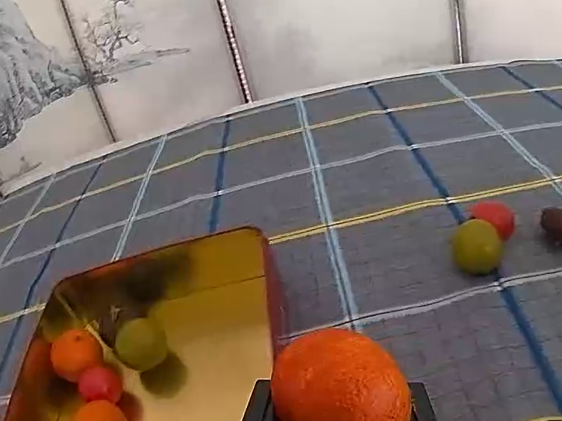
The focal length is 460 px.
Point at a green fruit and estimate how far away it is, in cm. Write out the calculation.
Position in the image: (478, 245)
Opposite edges: (477, 219), (477, 274)
Size in pixels = 274 − 219 = 55 px
Physical size ≈ 3.6 cm
Depth = focal length × physical size / size in pixels = 460 × 3.6 / 55 = 30.1 cm
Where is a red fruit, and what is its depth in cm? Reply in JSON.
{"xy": [101, 381], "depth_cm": 25.8}
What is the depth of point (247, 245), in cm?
31.8
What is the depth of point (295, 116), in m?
0.577
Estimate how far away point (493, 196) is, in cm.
37.2
